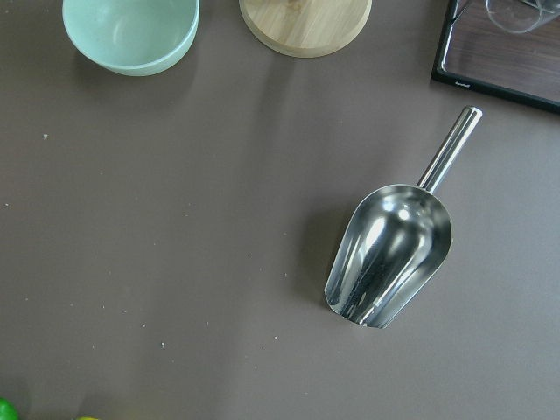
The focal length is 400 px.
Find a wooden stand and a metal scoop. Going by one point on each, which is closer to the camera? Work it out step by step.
Wooden stand: pixel (298, 28), depth ~ 44.5 cm
Metal scoop: pixel (395, 244), depth ~ 40.2 cm
Depths: 40.2 < 44.5
Answer: metal scoop
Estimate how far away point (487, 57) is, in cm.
44.9
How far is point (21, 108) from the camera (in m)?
0.438
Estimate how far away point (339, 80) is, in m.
0.449
